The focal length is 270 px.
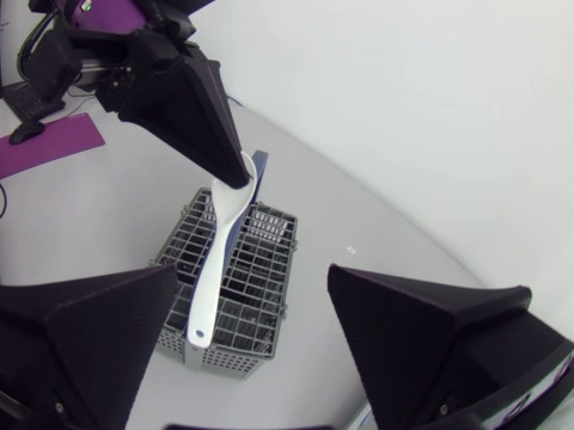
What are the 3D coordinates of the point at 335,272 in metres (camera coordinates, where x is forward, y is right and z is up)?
(0.108, 0.020, -0.024)

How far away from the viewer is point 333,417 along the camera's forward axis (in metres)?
0.297

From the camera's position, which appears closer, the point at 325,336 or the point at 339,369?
the point at 339,369

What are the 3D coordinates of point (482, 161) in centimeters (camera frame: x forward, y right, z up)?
(54.4, 49.6, 12.3)

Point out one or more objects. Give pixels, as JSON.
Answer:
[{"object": "white spatula", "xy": [213, 258]}]

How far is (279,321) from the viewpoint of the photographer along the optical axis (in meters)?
0.263

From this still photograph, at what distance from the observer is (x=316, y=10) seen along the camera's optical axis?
65.3 centimetres

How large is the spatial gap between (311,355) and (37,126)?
0.889 m

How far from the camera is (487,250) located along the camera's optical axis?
23.60 inches

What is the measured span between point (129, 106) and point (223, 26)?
1.091 meters

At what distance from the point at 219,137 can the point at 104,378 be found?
12.2 centimetres

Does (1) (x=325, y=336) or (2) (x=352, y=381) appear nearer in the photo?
(2) (x=352, y=381)

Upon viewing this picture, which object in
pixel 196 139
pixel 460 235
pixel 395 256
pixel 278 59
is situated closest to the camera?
pixel 196 139

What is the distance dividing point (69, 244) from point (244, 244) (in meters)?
0.312

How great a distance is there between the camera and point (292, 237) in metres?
0.359

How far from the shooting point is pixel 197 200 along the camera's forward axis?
0.363 metres

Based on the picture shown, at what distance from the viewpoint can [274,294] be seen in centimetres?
28.7

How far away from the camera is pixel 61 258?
325 millimetres
